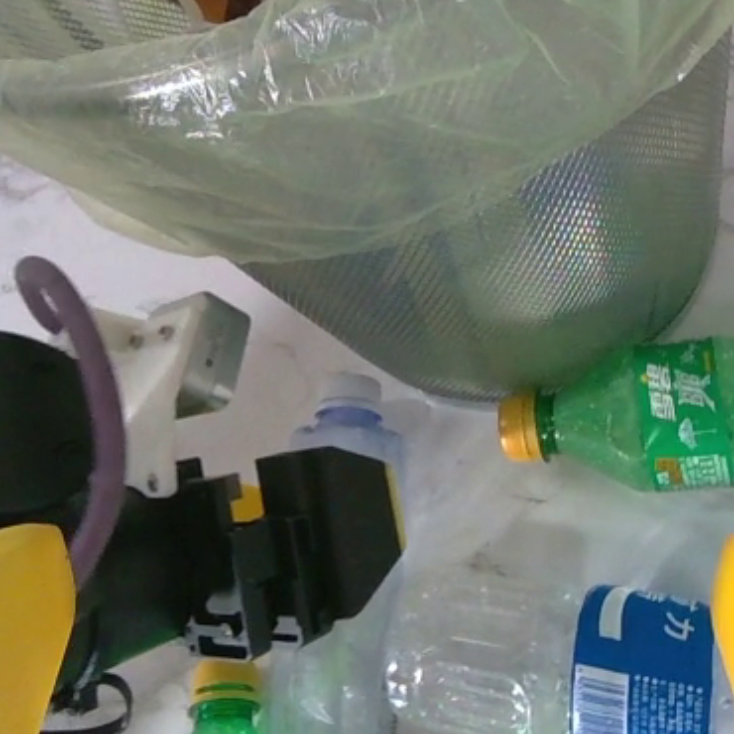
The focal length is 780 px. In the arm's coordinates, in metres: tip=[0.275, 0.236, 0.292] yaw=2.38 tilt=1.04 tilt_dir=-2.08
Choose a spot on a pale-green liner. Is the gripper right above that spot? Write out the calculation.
Pale-green liner: at (350, 86)
Where the gripper would land: (638, 689)
Gap right in the picture: about -0.011 m
Gap up in the picture: about 0.087 m
Picture right, in the arm's axes = (cos(yaw), sin(yaw)) = (cos(2.38), sin(2.38)) = (-0.724, 0.690)
Picture up, in the arm's axes = (-sin(yaw), cos(yaw)) = (-0.690, -0.724)
Move = gap right * picture right + gap up * picture up = -0.011 * (-0.724, 0.690) + 0.087 * (-0.690, -0.724) = (-0.052, -0.071) m
Target = tip + move = (0.275, 0.236) + (-0.052, -0.071) = (0.223, 0.165) m
Distance to move = sqrt((-0.052)^2 + (-0.071)^2) = 0.088 m
Lined up (within 0.02 m)? 0.088 >= 0.02, so no
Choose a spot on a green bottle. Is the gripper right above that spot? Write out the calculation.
Green bottle: at (727, 413)
Where the gripper would land: (638, 689)
Gap right in the picture: about 0.046 m
Gap up in the picture: about 0.092 m
Picture right, in the arm's axes = (cos(yaw), sin(yaw)) = (cos(2.38), sin(2.38)) = (-0.724, 0.690)
Picture up, in the arm's axes = (-sin(yaw), cos(yaw)) = (-0.690, -0.724)
Move = gap right * picture right + gap up * picture up = 0.046 * (-0.724, 0.690) + 0.092 * (-0.690, -0.724) = (-0.097, -0.035) m
Target = tip + move = (0.275, 0.236) + (-0.097, -0.035) = (0.178, 0.201) m
Distance to move = sqrt((-0.097)^2 + (-0.035)^2) = 0.103 m
Lined up (within 0.02 m)? 0.103 >= 0.02, so no
